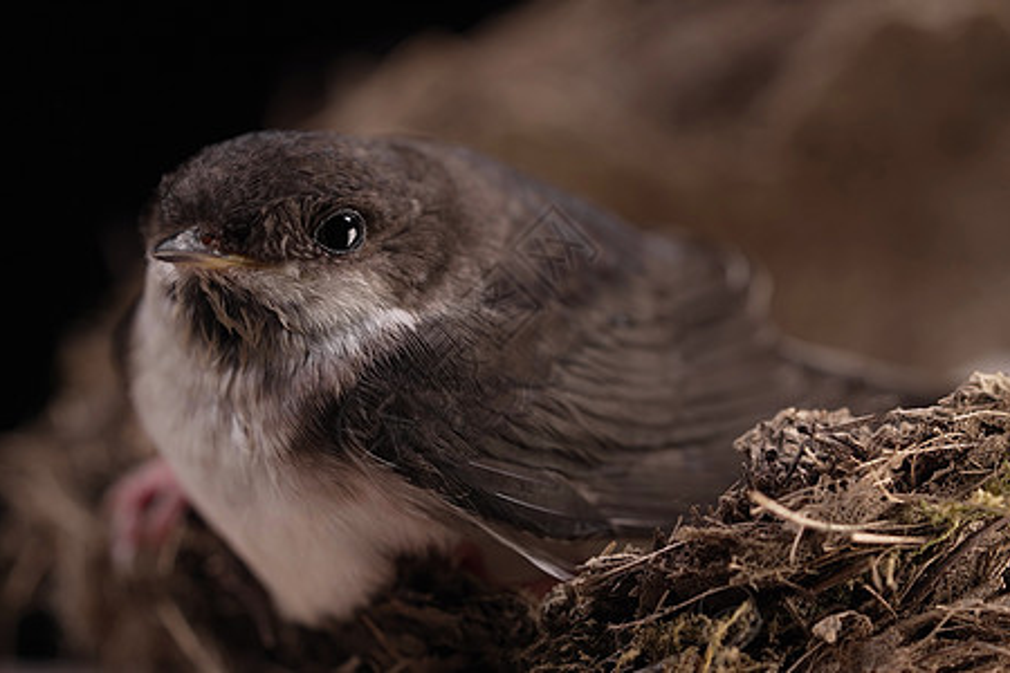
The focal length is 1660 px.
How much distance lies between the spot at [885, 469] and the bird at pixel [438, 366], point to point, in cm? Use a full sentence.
Between the spot at [885, 469] and the bird at pixel [438, 366], the distance is 4.5 centimeters.
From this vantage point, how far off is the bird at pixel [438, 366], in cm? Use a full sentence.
The distance from the camera to the bird at pixel [438, 366] comes out to 16.8 centimeters.
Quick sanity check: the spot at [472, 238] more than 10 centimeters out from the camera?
Yes
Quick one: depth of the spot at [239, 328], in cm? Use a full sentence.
From the lens, the spot at [239, 328] is about 17.1 centimeters away.
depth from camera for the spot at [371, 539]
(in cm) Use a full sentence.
The camera is separated from the spot at [371, 539] by 17.5 centimeters.
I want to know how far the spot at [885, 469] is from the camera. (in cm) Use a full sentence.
Along the camera's viewing axis, the spot at [885, 469] is 15.9 centimeters out.
